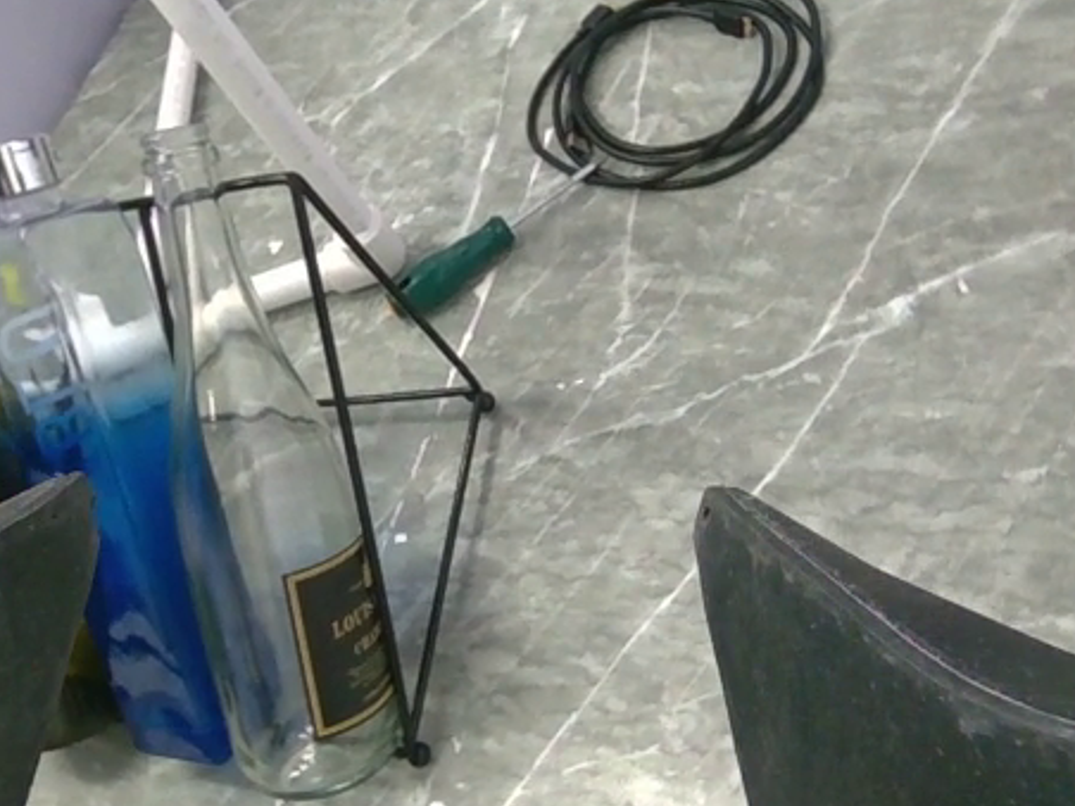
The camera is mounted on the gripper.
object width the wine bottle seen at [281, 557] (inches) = 2.9
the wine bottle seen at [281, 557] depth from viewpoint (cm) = 43.6
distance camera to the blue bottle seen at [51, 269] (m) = 0.452
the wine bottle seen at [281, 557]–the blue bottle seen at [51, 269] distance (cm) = 16.2
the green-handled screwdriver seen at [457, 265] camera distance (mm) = 625
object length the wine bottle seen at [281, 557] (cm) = 29.5
